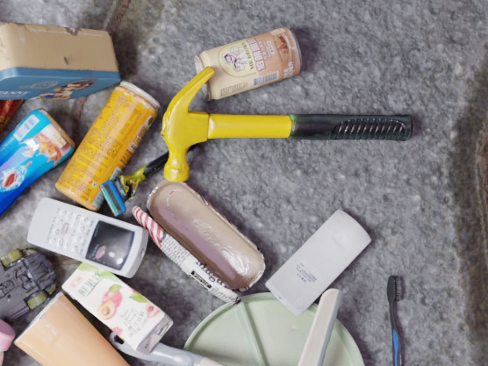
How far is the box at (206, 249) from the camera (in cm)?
91.9
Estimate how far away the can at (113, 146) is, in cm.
92.9
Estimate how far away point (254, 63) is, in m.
0.914
